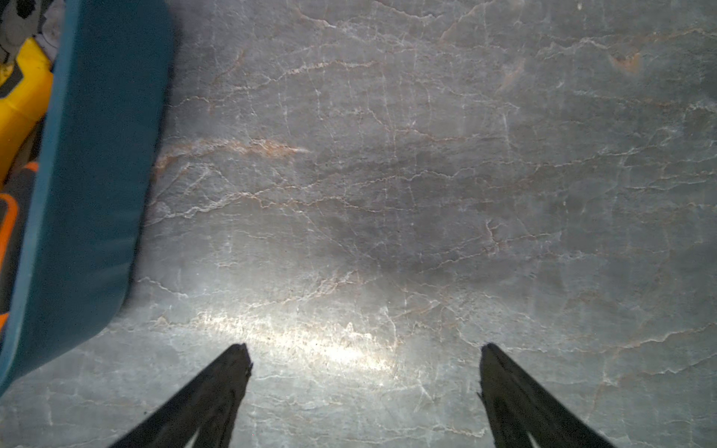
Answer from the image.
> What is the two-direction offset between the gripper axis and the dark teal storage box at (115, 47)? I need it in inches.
The gripper should go 4.6 in to the left and 4.0 in up.
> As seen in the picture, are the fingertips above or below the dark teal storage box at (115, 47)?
In the picture, the fingertips are below the dark teal storage box at (115, 47).
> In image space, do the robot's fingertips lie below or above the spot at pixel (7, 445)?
In the photo, the robot's fingertips are above the spot at pixel (7, 445).
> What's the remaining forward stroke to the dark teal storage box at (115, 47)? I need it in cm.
About 7.5 cm, forward only.
